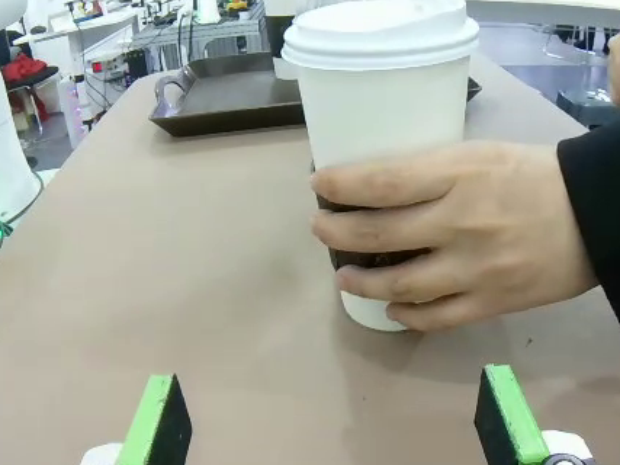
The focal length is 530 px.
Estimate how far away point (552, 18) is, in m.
1.857
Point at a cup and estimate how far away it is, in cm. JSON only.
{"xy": [381, 64], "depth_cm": 20.0}
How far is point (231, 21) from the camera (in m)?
2.154
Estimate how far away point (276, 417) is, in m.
0.237
